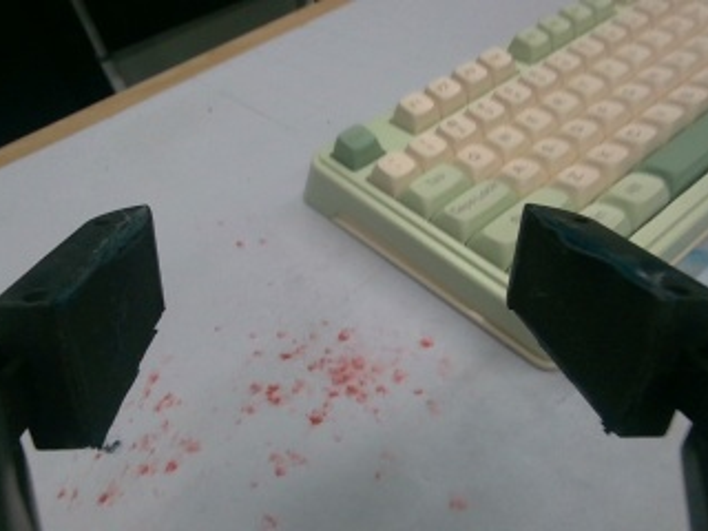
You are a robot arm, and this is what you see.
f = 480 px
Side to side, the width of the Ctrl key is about 0.020 metres.
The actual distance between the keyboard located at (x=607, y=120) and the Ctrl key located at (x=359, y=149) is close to 0.103 metres.
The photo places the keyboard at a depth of 0.198 metres.
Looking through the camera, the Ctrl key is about 0.212 metres away.
